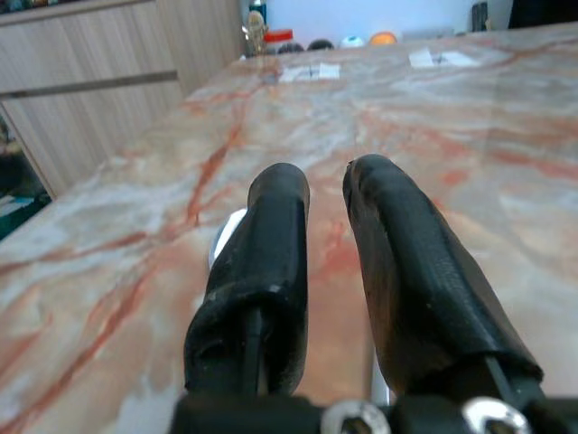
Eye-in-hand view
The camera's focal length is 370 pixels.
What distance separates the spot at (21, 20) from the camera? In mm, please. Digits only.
860
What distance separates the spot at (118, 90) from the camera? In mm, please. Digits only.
924
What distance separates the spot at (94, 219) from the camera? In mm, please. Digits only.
302
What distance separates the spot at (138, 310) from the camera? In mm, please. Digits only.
206
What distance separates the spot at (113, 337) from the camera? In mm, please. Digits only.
192
